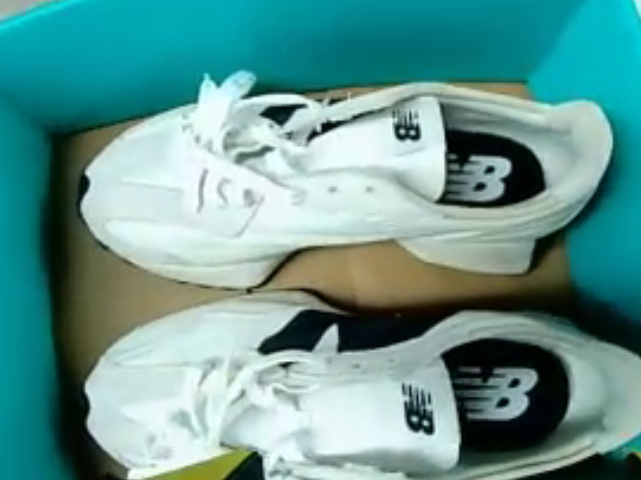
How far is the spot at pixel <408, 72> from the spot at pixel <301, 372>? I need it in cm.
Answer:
21.2cm.
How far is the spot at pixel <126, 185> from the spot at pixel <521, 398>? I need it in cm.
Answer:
22.6cm.
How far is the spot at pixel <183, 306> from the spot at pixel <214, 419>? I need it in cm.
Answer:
11.3cm.
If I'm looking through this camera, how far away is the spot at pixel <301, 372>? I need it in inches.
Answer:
7.9in.
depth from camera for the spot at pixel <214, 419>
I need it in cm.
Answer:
20.5cm.
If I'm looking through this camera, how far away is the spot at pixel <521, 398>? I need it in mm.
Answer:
211mm.
